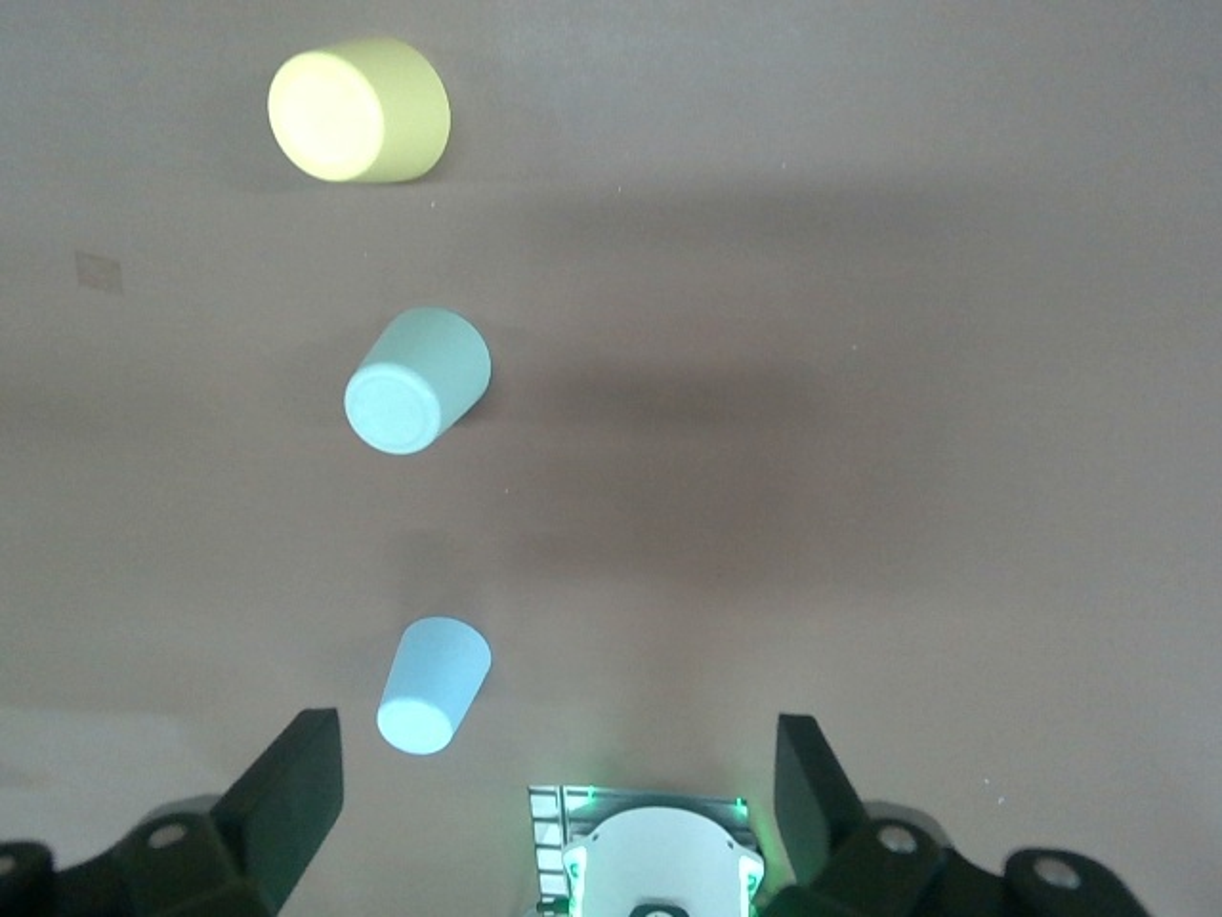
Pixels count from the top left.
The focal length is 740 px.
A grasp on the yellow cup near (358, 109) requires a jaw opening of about 0.065 metres.
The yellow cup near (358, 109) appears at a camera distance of 0.346 metres.
